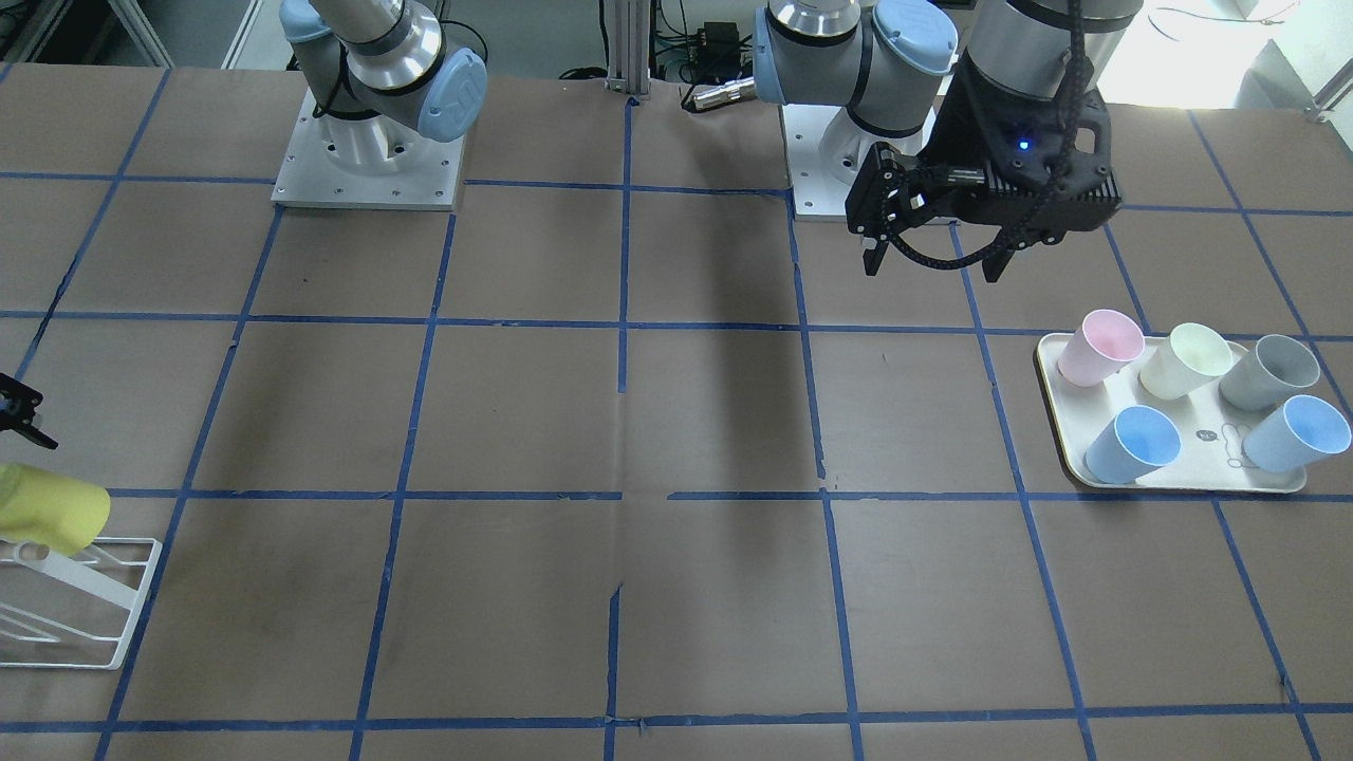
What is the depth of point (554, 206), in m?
1.063
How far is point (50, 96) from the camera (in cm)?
113.5
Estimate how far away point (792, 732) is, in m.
0.737
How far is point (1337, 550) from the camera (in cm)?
86.2
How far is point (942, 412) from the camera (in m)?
0.929
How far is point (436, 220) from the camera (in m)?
1.044
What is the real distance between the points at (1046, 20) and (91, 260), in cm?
115.1
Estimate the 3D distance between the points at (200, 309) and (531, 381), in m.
0.441
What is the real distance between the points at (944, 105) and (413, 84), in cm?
64.1
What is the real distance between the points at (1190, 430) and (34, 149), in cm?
165.0
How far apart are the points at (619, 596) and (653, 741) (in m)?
0.147
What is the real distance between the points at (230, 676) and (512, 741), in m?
0.292
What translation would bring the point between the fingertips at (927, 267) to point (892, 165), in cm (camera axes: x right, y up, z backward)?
-5.3, 5.1, 9.0
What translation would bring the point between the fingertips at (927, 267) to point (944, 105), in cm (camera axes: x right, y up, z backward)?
-2.7, 8.2, 11.0
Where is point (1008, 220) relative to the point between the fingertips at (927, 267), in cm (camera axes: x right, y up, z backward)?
-1.3, -0.2, 16.7
